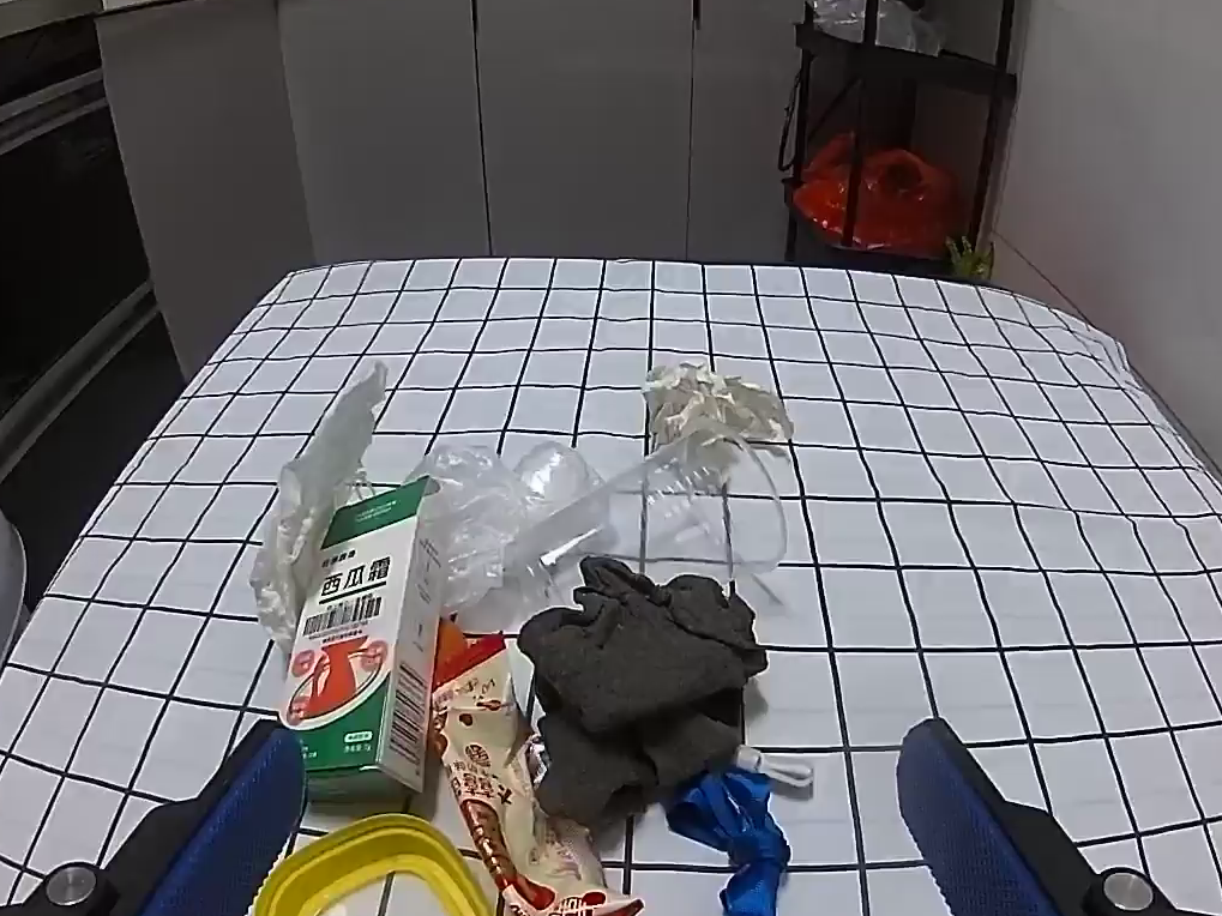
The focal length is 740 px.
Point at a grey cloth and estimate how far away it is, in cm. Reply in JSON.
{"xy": [640, 673], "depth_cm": 22.3}
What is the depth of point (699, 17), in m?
0.95
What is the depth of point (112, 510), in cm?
36.0
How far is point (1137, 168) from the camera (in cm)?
48.8
